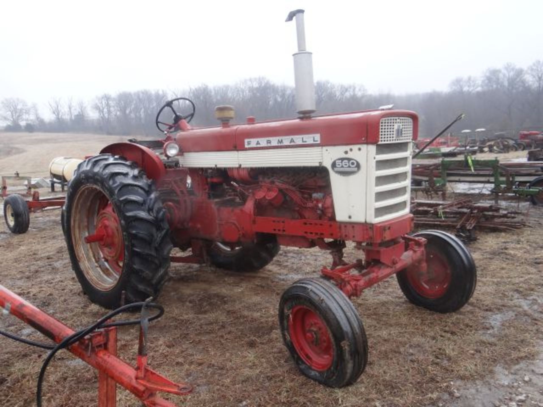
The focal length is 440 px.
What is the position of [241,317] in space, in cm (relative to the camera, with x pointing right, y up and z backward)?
(-25, -94, -366)

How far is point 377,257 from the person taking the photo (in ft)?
10.3

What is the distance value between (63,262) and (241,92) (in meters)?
40.9

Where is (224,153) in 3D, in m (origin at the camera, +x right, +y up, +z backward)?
(-0.39, 0.42, -3.71)

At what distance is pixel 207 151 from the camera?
3859 mm

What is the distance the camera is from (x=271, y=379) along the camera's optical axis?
2.72 meters

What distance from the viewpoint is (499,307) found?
3650 millimetres

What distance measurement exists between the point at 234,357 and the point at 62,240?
4.89 meters

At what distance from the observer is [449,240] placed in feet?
11.5

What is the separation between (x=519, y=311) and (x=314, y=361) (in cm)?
192

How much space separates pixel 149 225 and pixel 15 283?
7.45ft

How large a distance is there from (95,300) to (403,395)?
9.00 ft

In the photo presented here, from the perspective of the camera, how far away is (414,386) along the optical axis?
2.60 m

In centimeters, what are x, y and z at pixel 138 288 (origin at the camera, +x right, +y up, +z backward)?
(-108, -69, -358)

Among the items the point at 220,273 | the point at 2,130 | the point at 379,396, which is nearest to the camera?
the point at 379,396

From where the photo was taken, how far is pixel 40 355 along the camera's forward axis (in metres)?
3.09

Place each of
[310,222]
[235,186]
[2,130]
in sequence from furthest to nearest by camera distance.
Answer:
1. [2,130]
2. [235,186]
3. [310,222]

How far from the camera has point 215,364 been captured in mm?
2914

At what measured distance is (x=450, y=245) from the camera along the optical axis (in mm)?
3484

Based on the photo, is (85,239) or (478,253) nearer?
(85,239)

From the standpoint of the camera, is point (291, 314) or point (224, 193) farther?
point (224, 193)

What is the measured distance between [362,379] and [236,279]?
7.36 feet

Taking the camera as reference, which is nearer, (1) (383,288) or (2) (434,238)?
(2) (434,238)
